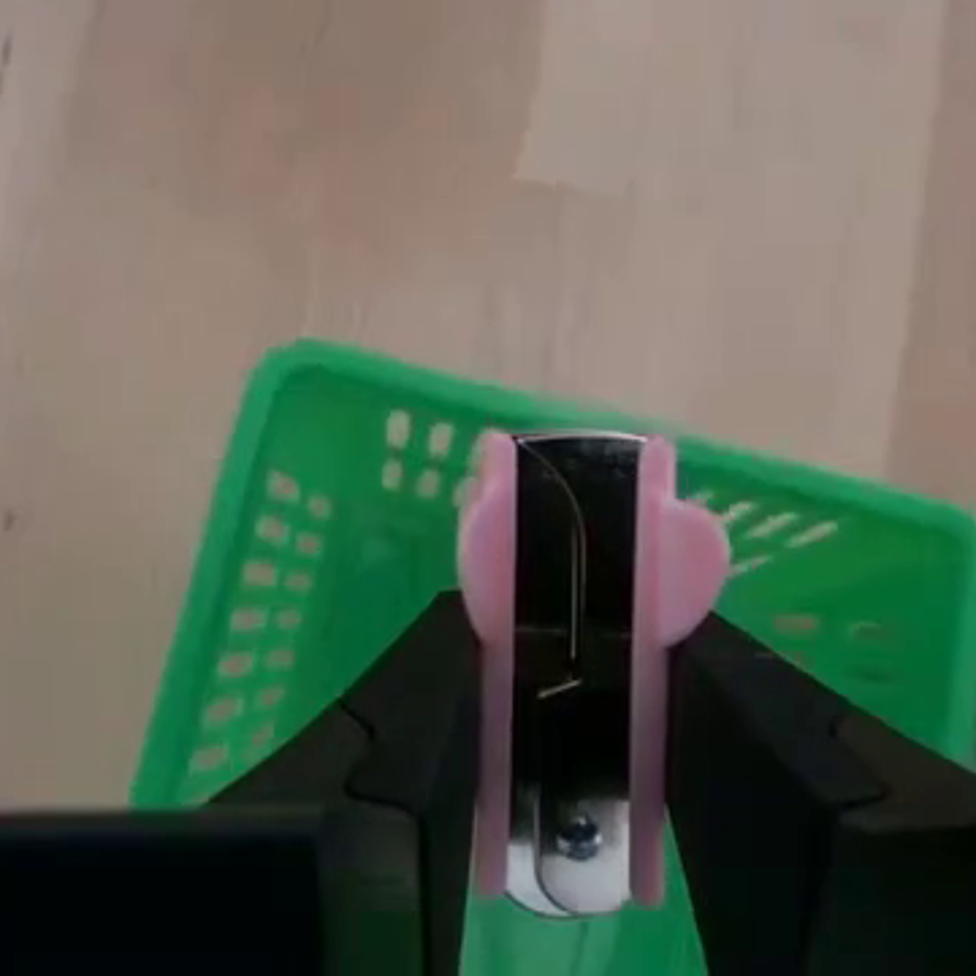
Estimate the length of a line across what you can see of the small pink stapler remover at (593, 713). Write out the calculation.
Actual size ≈ 4.9 cm
Opposite edges: (593, 432), (593, 912)
Size in the image = 912 − 432 = 480 px
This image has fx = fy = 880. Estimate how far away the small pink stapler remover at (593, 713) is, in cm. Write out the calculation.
Distance from the camera = focal length × actual size ÷ size in the image = 880 × 4.9 ÷ 480 = 9.0 cm
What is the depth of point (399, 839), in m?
0.057
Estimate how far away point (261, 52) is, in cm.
18.6
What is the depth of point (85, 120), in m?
0.179
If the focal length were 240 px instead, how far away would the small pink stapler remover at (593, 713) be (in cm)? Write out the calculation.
Distance from the camera = focal length × actual size ÷ size in the image = 240 × 4.9 ÷ 480 = 2.5 cm
